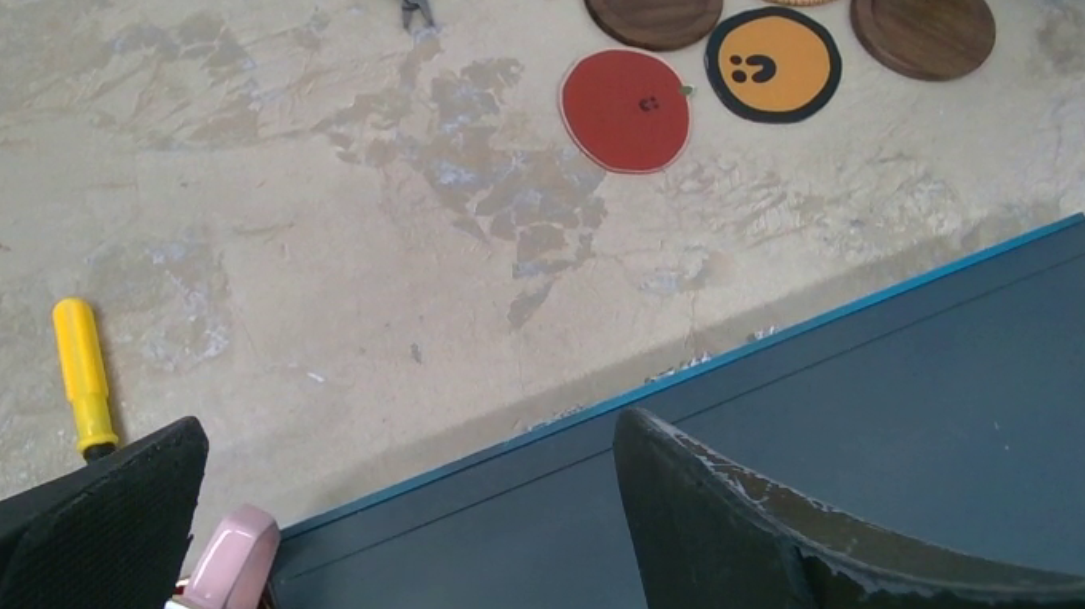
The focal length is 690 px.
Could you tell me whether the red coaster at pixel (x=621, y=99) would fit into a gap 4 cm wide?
No.
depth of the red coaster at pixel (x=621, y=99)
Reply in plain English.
The red coaster at pixel (x=621, y=99) sits about 41.5 cm away.
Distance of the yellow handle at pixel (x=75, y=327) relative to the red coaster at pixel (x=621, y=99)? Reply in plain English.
The distance is about 33.2 cm.
